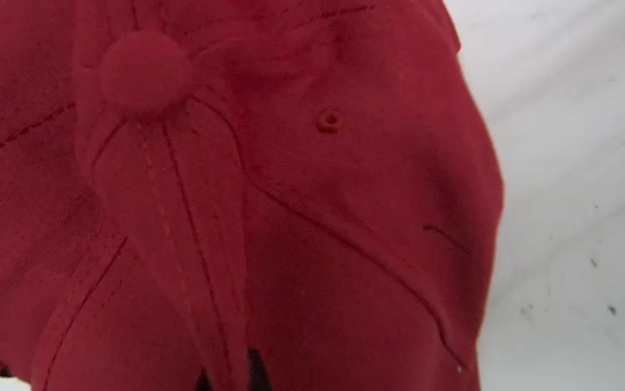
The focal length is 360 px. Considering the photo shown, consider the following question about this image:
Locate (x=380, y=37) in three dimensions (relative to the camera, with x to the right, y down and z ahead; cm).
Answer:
(1.7, -3.9, 9.7)

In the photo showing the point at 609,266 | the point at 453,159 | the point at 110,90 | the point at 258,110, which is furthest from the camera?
the point at 609,266

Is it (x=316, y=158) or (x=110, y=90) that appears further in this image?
(x=316, y=158)

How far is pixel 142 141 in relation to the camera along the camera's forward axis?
7.0cm

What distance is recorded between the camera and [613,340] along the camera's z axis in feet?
0.593

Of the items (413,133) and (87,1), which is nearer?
(87,1)

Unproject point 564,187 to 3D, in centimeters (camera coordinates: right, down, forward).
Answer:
(10.7, -0.4, 18.7)

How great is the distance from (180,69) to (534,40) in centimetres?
18.5

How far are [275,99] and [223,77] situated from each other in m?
0.014

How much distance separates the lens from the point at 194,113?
2.97 inches

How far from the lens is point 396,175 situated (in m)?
0.104

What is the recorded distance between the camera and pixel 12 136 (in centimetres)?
7.4

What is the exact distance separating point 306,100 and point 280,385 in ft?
0.210

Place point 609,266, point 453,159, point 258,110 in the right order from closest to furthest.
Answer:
point 258,110
point 453,159
point 609,266

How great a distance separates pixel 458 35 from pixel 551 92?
4.7 centimetres

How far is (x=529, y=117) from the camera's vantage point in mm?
189

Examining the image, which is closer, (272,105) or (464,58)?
(272,105)

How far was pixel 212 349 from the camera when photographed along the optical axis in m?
0.072

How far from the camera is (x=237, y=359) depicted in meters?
0.073

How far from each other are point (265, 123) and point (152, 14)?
0.036m

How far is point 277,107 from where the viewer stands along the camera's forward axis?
0.298 ft

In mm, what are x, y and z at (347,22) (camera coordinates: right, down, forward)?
(9, -42, 95)
